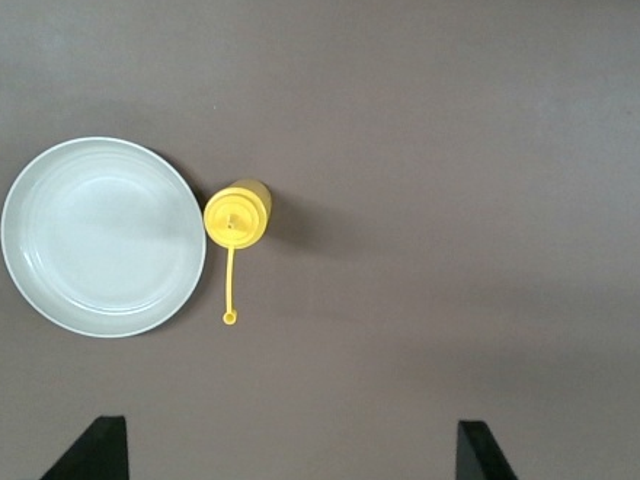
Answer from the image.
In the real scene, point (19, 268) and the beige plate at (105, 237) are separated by 89mm, point to point.
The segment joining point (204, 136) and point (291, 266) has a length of 157mm.
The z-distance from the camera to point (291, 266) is 578mm.
